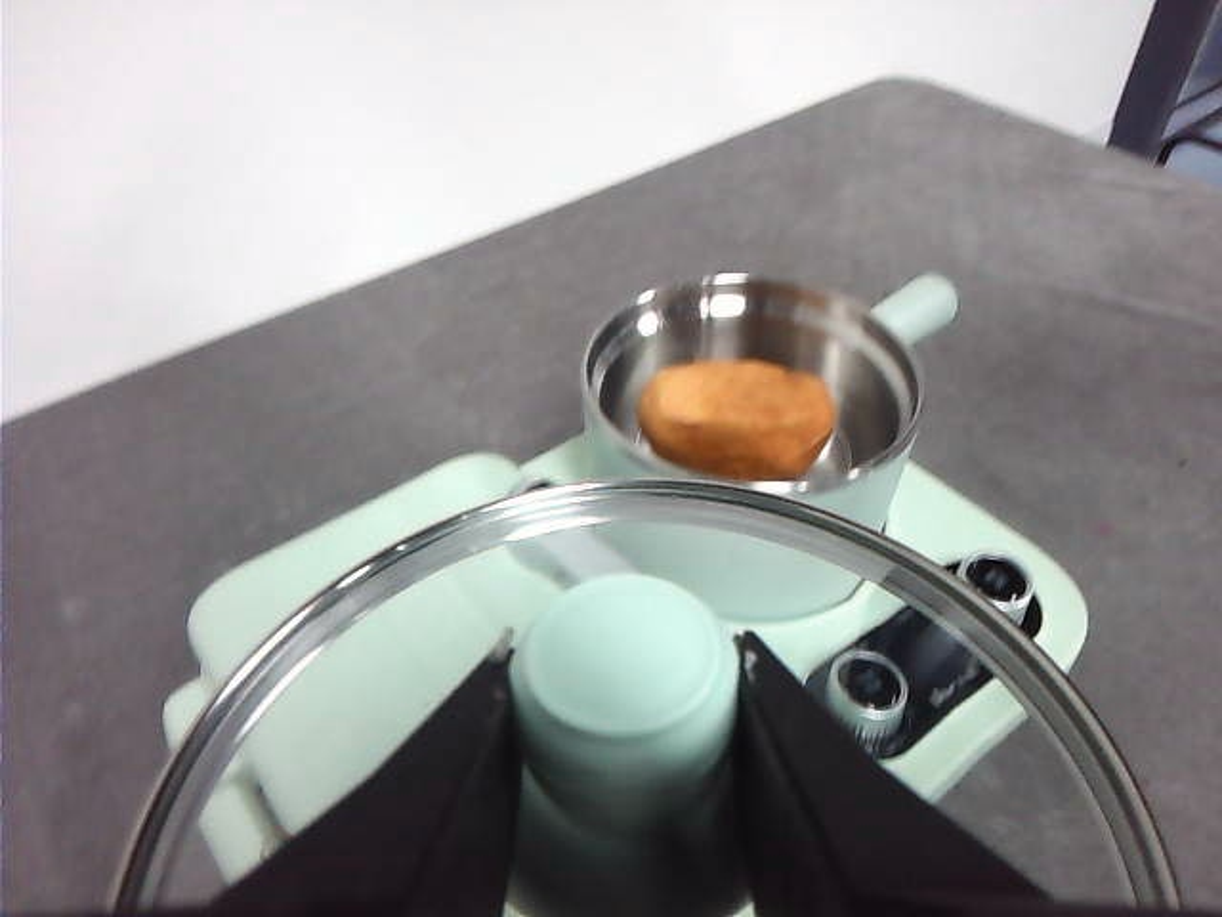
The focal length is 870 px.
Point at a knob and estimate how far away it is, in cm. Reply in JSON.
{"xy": [867, 686], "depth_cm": 35.6}
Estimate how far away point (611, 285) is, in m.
0.712
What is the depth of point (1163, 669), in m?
0.446
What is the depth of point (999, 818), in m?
0.392
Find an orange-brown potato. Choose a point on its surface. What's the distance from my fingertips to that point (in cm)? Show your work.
Where the fingertips would meet: pixel (632, 667), depth ~ 12.3 cm
Orange-brown potato: pixel (732, 419), depth ~ 39.3 cm
Ahead = object depth - fingertip depth = 39.3 - 12.3 = 27.0 cm
Right of the fingertips ~ 4.8 cm
Down from the fingertips ~ -4.8 cm
Total distance = sqrt(ahead**2 + right**2 + down**2) = sqrt(27.0**2 + 4.8**2 + (-4.8)**2) = 27.8 cm
